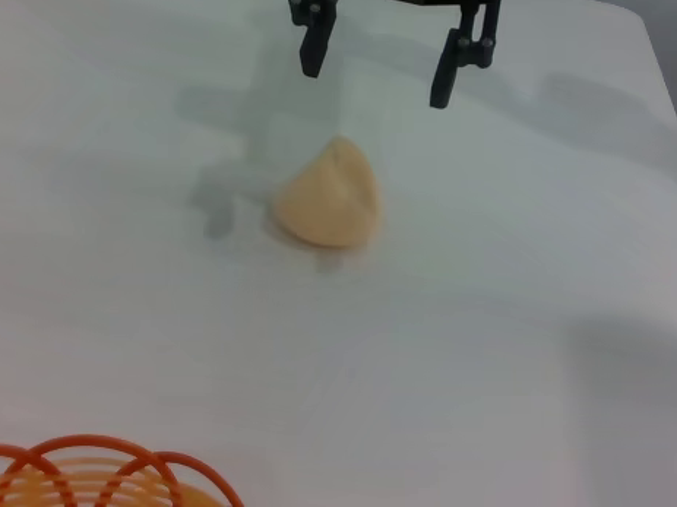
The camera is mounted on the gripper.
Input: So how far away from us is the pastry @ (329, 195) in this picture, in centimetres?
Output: 46.3 centimetres
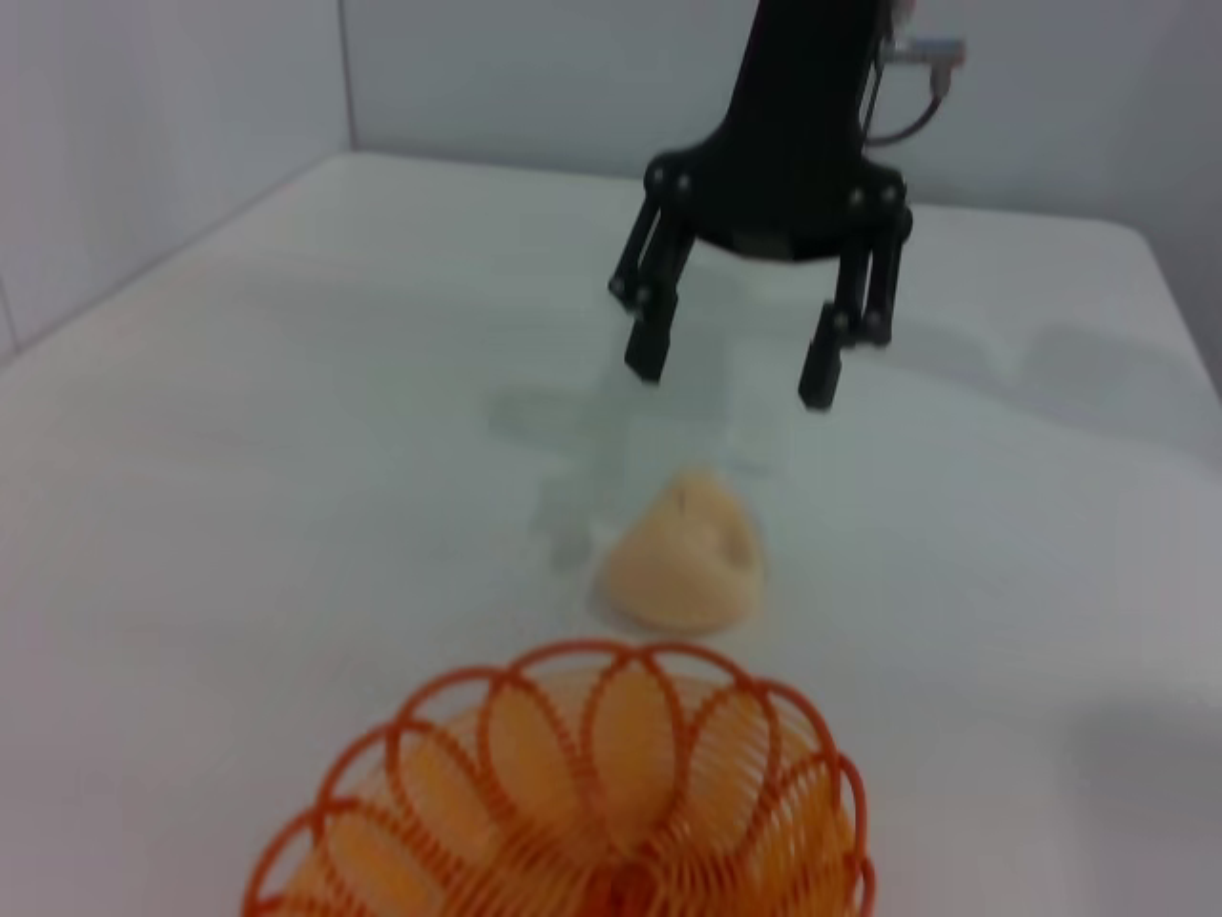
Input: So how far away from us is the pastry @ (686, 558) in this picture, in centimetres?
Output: 40.7 centimetres
